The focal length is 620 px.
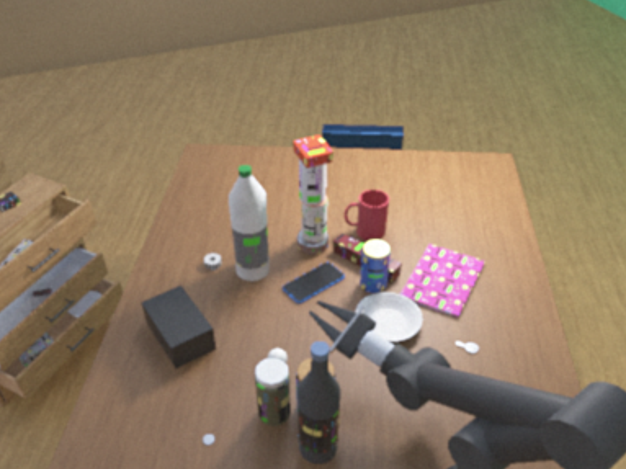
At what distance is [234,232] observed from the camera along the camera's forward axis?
147.9 centimetres

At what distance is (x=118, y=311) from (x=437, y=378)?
31.34 inches

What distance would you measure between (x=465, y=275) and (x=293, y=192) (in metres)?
0.573

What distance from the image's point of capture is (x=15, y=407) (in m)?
2.143

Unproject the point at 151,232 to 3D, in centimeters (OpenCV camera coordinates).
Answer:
(-45.6, -0.5, 170.5)

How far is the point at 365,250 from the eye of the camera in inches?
57.66

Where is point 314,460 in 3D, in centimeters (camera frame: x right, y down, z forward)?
(0.3, 43.1, 116.0)

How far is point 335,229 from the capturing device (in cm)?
171.8

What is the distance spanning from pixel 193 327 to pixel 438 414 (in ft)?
1.801

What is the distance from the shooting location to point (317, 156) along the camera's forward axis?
144.0 cm

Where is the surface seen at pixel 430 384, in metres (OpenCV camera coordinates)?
(0.207, 0.266, 1.097)

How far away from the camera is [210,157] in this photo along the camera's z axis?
2002 millimetres

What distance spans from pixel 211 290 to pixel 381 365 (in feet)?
1.738

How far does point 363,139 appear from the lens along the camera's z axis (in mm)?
2684

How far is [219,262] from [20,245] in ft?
2.777

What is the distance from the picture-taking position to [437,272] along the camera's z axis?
5.156 ft

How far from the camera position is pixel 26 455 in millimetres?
1998
